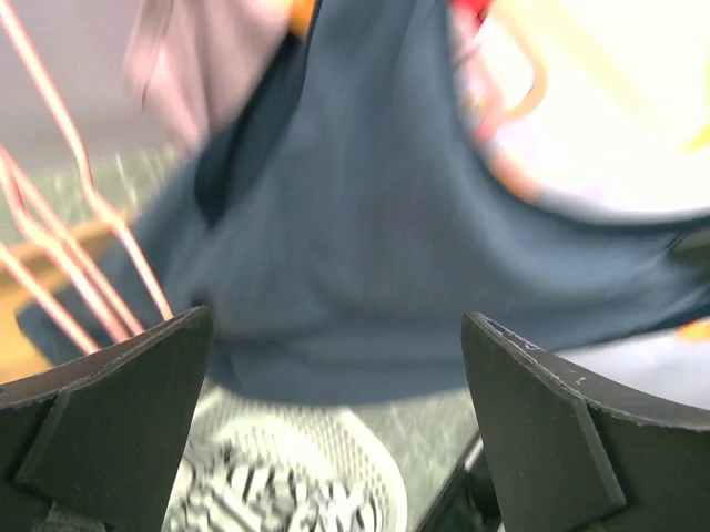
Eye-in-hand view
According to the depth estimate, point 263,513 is 38.6 centimetres from the camera.
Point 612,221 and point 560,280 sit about 4.2 centimetres from each other.
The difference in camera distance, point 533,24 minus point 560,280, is 18.2 centimetres.
